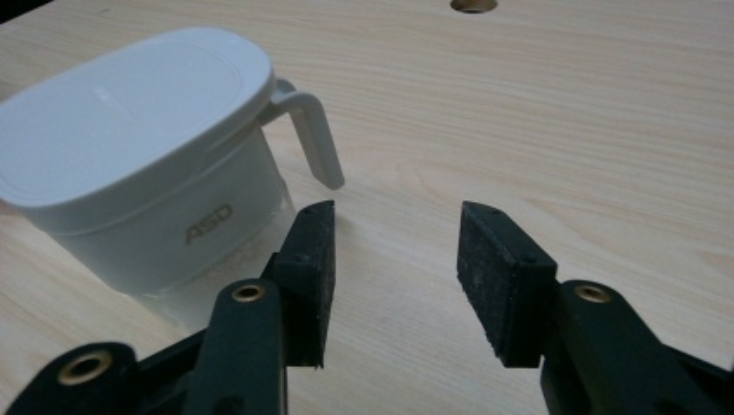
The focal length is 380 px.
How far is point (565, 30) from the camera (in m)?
0.349
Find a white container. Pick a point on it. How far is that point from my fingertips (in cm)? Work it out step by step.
Where the fingertips would meet: at (396, 228), depth ≈ 11.2 cm
White container: at (139, 170), depth ≈ 10.0 cm
Ahead = object depth - fingertip depth = 10.0 - 11.2 = -1.2 cm
Right of the fingertips ≈ -6.9 cm
Down from the fingertips ≈ -1.6 cm
Distance = √(ahead² + right² + down²) = √((-1.2)² + (-6.9)² + (-1.6)²) = 7.2 cm
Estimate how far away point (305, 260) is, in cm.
7.4
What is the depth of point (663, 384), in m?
0.050
